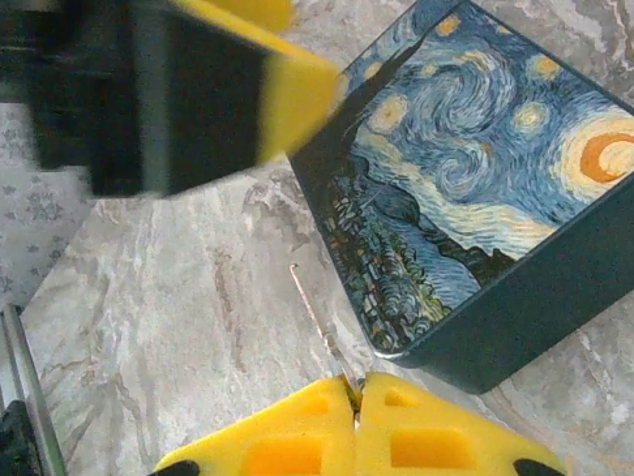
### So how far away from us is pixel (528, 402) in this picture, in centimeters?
Close to 22.2 centimeters.

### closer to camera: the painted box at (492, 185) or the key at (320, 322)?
It looks like the painted box is nearer.

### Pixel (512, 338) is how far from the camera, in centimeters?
20.5 centimeters.

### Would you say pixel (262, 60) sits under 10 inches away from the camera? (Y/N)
Y.

